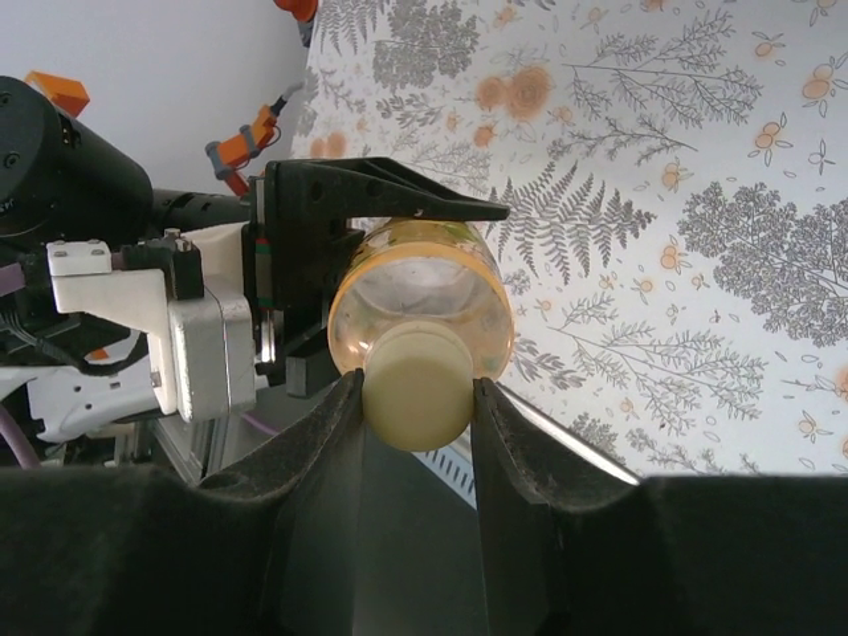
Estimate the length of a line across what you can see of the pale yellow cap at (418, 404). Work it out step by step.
True span ≈ 3.5 cm
Edges: (418, 321), (418, 451)
Span in pixels = 451 - 321 = 130 px
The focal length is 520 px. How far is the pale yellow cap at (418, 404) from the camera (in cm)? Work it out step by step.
Depth = focal length × true span / span in pixels = 520 × 3.5 / 130 = 14.0 cm
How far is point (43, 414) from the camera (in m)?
0.43
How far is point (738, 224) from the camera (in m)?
0.35
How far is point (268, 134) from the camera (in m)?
0.77
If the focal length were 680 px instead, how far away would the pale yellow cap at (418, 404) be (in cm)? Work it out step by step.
Depth = focal length × true span / span in pixels = 680 × 3.5 / 130 = 18.3 cm
